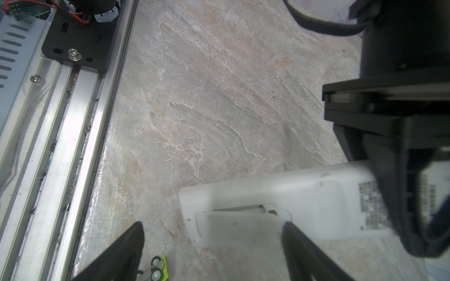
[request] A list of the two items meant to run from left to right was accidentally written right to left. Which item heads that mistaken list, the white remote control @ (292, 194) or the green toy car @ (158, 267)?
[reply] The white remote control.
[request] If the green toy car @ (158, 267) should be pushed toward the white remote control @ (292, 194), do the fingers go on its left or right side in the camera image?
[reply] Left.
